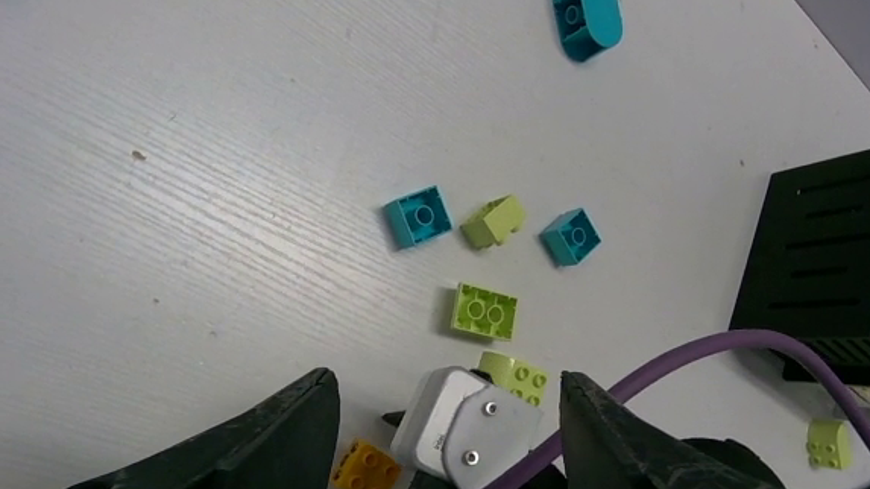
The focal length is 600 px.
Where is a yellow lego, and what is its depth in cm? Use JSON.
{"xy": [366, 474], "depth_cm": 36.8}
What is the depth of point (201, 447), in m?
0.094
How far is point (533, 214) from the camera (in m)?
0.458
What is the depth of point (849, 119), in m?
0.696
